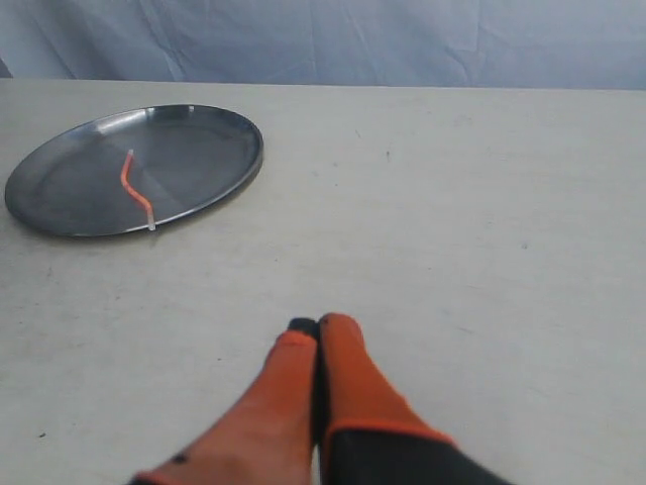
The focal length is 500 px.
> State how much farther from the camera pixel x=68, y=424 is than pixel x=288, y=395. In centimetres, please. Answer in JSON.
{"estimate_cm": 22.2}
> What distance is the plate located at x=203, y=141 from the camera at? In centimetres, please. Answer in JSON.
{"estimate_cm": 57.3}
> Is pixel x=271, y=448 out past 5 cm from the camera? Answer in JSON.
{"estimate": true}
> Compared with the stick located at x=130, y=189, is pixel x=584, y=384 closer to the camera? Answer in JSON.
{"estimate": true}
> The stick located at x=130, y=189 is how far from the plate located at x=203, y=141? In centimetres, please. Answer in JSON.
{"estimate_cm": 11.0}
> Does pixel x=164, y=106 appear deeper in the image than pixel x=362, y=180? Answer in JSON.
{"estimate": true}
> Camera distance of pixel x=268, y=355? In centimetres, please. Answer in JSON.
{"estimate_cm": 32.8}
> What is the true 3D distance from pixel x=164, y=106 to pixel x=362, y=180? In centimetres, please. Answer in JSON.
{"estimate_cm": 29.4}
